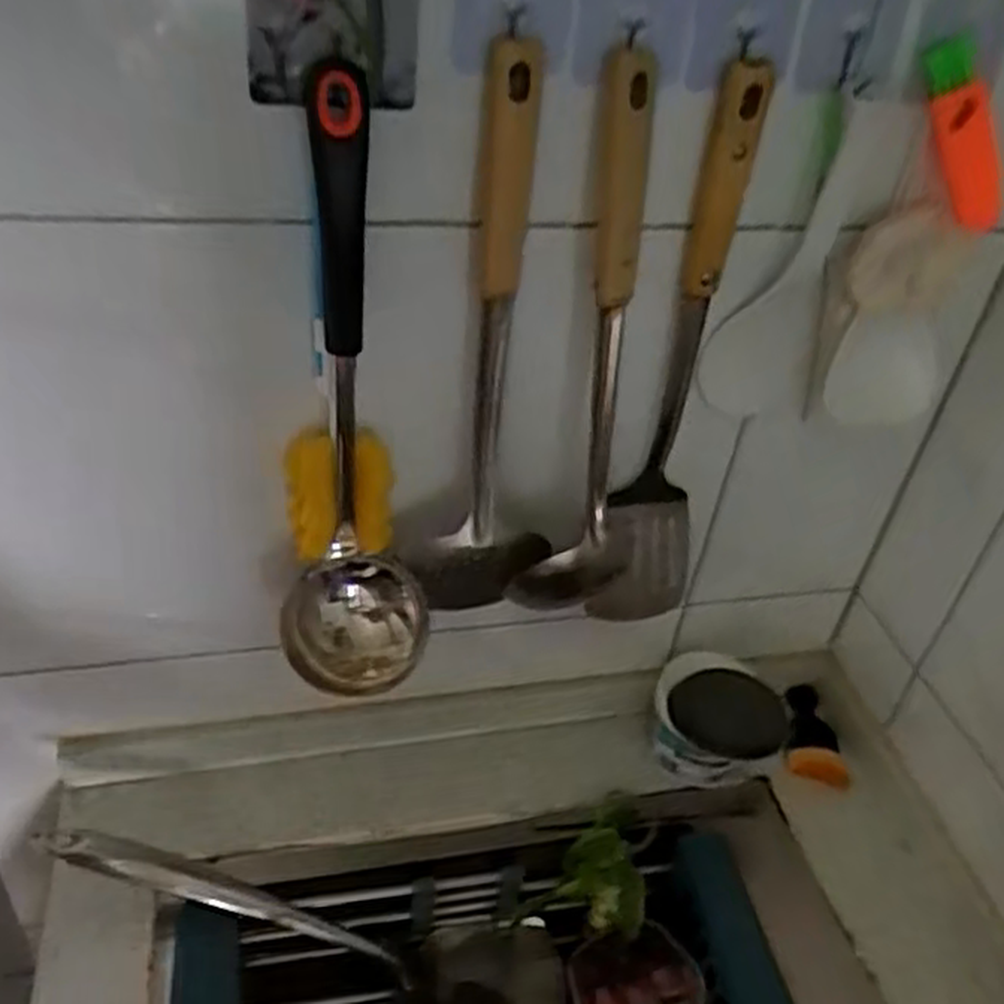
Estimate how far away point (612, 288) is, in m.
0.490
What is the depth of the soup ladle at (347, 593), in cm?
48.3
